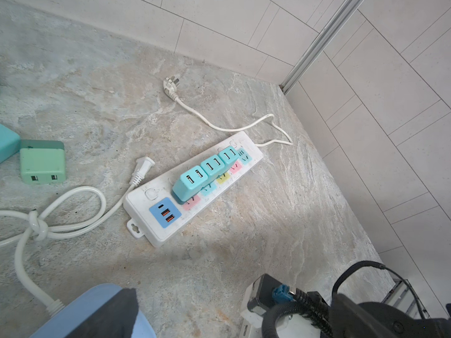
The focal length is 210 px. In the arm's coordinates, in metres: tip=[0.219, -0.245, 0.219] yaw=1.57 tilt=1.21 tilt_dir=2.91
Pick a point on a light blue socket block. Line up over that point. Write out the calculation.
Light blue socket block: at (75, 312)
Spot straight below the gripper: (146, 328)
Offset right in the image ≈ -0.065 m
Offset up in the image ≈ 0.009 m
Image right, in the arm's axes = (cos(yaw), sin(yaw)) = (cos(1.57), sin(1.57)) = (0.001, 1.000)
Image up, in the arm's axes = (-sin(yaw), cos(yaw)) = (-1.000, 0.001)
Move = offset right × image right + offset up × image up = -0.065 × (0.001, 1.000) + 0.009 × (-1.000, 0.001) = (-0.009, -0.065) m
New position = tip + move = (0.219, -0.245) + (-0.009, -0.065) = (0.210, -0.310) m
Length of the move = √((-0.009)² + (-0.065)²) = 0.066 m
Lined up already (within 0.02 m)? 0.066 ≥ 0.02, so no
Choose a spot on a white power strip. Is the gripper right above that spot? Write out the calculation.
White power strip: at (180, 223)
Spot straight below the gripper: (146, 328)
Offset right in the image ≈ 0.018 m
Offset up in the image ≈ 0.116 m
Image right, in the arm's axes = (cos(yaw), sin(yaw)) = (cos(1.57), sin(1.57)) = (0.001, 1.000)
Image up, in the arm's axes = (-sin(yaw), cos(yaw)) = (-1.000, 0.001)
Move = offset right × image right + offset up × image up = 0.018 × (0.001, 1.000) + 0.116 × (-1.000, 0.001) = (-0.116, 0.018) m
New position = tip + move = (0.219, -0.245) + (-0.116, 0.018) = (0.103, -0.227) m
Length of the move = √((-0.116)² + 0.018²) = 0.117 m
Lined up (within 0.02 m)? 0.117 ≥ 0.02, so no
